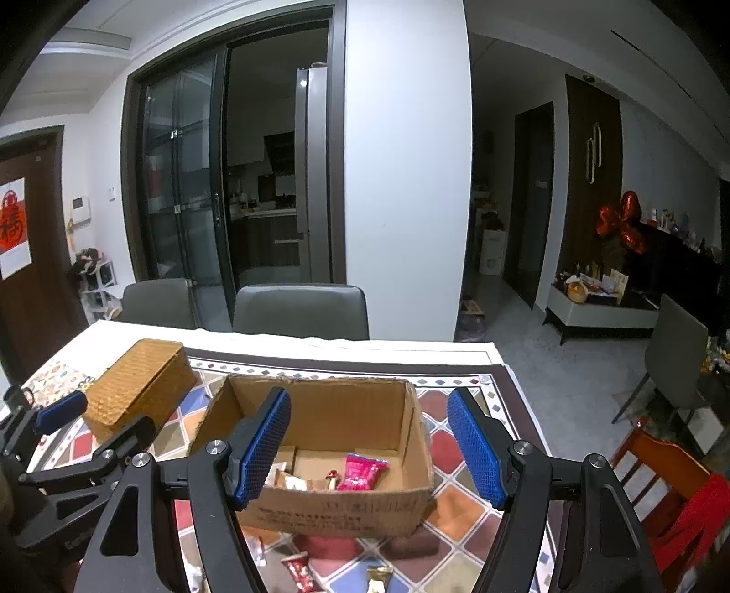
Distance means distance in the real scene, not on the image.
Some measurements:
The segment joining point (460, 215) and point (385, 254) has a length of 1.4 feet.
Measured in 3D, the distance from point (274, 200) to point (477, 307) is 9.5 feet.
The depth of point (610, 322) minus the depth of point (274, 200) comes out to -5.4 feet.
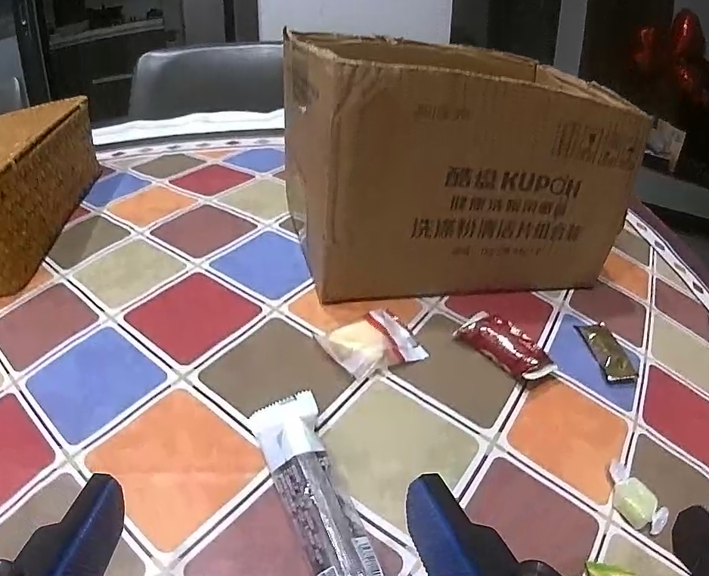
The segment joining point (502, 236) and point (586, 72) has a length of 8.3 feet.
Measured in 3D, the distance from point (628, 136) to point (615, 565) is 0.8 feet.
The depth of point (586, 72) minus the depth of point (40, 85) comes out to 3.1 feet.
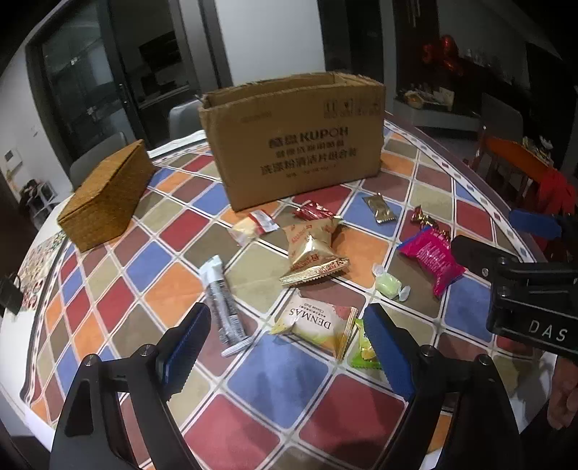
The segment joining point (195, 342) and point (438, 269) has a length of 0.7 feet.
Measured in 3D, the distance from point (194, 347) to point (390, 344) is 0.3 feet.
